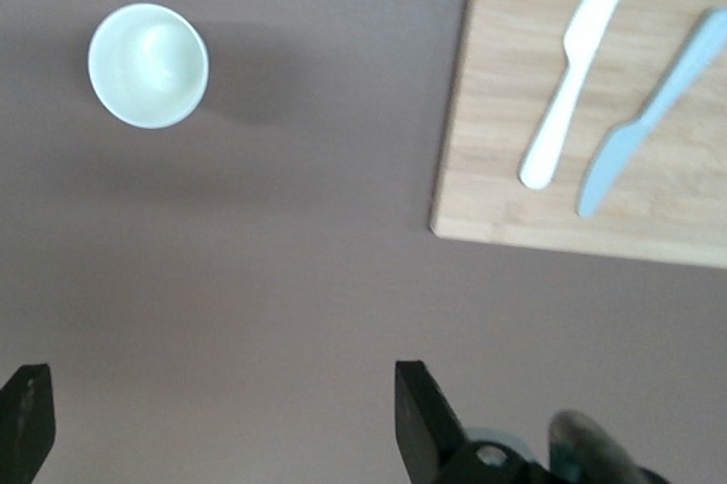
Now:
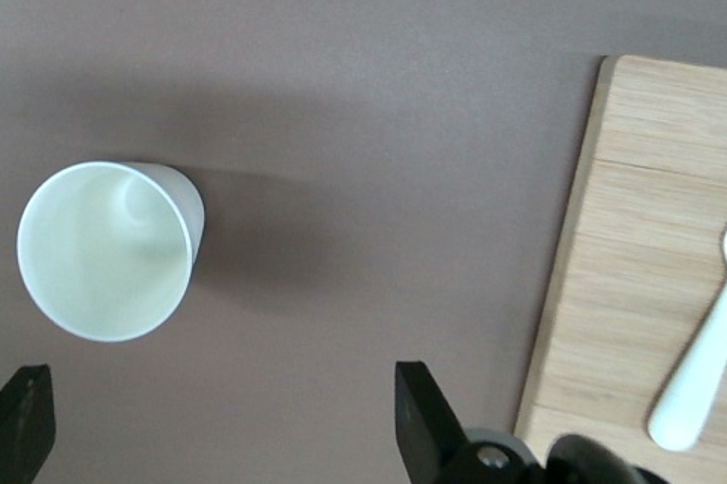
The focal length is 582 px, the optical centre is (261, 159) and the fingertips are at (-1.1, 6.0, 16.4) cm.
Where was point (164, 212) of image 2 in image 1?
[179, 53]
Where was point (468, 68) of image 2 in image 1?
out of view
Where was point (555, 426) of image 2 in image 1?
[461, 180]
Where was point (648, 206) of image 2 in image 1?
[515, 21]
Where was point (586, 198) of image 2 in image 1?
[474, 19]
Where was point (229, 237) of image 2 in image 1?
[226, 71]
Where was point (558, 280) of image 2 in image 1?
[458, 80]
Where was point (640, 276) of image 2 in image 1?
[512, 71]
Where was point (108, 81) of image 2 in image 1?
out of view
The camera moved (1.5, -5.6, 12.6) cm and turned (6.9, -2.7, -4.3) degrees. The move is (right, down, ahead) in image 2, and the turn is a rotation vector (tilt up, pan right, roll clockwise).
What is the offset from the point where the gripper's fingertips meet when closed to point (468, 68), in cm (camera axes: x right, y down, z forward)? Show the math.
Match in image 1: out of view, so can't triangulate
Estimated depth ≈ 29.1 cm
Right of the camera = (x - centre x) * depth / focal length = (468 - 261) * 29.1 / 582 = 10.4 cm
Down from the camera = (y - centre y) * depth / focal length = (68 - 159) * 29.1 / 582 = -4.5 cm
Offset = (right, down, depth) - fingertips = (10.4, -4.5, 29.1) - (-1.1, 6.0, 16.4) = (11.5, -10.5, 12.7) cm
Between the fingers? no
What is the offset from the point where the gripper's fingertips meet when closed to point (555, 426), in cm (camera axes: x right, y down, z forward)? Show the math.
Match in image 1: (461, 180)
Lens distortion: small
With the camera's turn undone = (461, 180) rotated by (-6.9, 2.7, 4.3) degrees = (490, 268)
Shift in y = 268 - 426 = -158 px
Pixels from centre = 268 - 159 = 109 px
Depth = (focal length * move down - pixels from centre * move ahead) / shift = (582 * (-5.6) - 109 * 12.6) / (-158) = (-3259.2 - 1373.4) / (-158) = -4632.6 / (-158) = 29.3 cm
Right of the camera ≈ 15.0 cm
Down from the camera ≈ 13.6 cm
Offset = (right, down, depth) - fingertips = (15.0, 13.6, 29.3) - (-1.1, 6.0, 16.4) = (16.1, 7.6, 12.9) cm
Between the fingers? no
